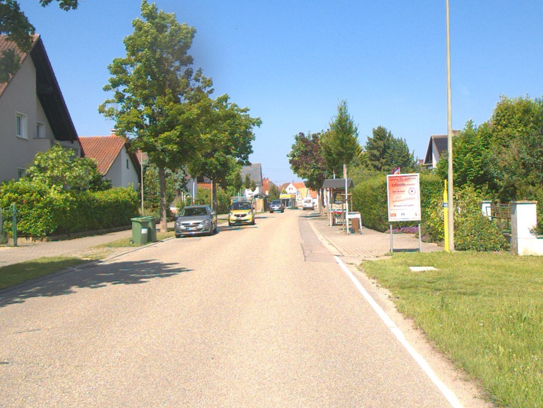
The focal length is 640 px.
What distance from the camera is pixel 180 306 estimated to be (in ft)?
31.6

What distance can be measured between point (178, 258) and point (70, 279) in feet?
14.6

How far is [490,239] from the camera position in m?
18.1

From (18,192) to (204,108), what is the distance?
947 centimetres

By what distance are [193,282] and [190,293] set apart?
60.0 inches

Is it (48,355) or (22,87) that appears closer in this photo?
(48,355)

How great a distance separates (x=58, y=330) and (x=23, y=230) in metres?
21.5

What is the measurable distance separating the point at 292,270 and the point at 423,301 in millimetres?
5965

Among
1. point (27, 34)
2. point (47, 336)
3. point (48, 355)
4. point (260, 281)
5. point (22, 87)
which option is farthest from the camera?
point (22, 87)

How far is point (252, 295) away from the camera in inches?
425

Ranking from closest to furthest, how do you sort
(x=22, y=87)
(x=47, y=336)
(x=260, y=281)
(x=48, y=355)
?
(x=48, y=355) < (x=47, y=336) < (x=260, y=281) < (x=22, y=87)

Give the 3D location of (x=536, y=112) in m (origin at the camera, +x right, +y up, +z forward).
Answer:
(12.24, 4.02, 29.24)

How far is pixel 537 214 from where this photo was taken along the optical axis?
17.6 m

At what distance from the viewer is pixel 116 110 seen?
34.6 meters

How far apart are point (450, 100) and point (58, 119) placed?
27.2m

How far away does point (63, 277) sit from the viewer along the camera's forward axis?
15305 millimetres

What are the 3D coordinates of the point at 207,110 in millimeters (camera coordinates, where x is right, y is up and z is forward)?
(-3186, 4455, 32522)

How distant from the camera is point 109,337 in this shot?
754cm

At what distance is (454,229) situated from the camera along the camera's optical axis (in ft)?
61.4

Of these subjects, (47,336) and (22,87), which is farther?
(22,87)

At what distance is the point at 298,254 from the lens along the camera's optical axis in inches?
751

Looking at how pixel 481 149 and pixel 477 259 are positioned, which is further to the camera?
pixel 481 149

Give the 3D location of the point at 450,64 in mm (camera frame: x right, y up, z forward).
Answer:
(5252, 3888, 18673)
